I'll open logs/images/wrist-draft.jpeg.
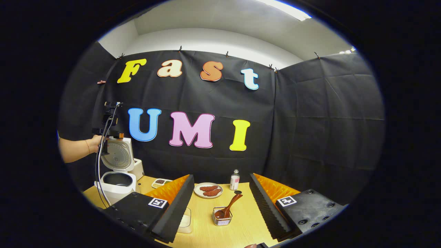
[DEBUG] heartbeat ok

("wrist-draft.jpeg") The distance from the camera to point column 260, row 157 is 986 millimeters.
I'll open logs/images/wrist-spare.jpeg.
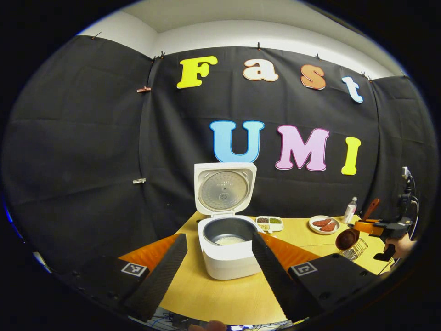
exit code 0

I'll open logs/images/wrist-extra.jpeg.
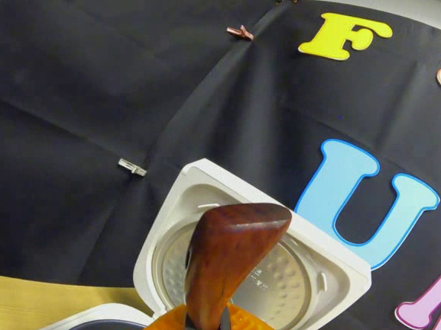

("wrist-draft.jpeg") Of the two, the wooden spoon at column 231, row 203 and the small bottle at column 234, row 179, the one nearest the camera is the wooden spoon.
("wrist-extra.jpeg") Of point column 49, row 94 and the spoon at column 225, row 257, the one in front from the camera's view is the spoon at column 225, row 257.
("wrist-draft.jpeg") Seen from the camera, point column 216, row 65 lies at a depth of 896 millimeters.
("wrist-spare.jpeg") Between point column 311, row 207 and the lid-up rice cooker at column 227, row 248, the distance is 757 millimeters.
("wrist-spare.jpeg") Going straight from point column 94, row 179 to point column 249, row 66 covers 1225 millimeters.
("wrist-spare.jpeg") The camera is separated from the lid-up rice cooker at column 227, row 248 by 353 millimeters.
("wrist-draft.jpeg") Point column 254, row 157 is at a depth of 970 millimeters.
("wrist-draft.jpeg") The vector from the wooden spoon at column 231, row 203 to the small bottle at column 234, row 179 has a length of 292 millimeters.
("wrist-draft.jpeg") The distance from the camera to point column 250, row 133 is 961 millimeters.
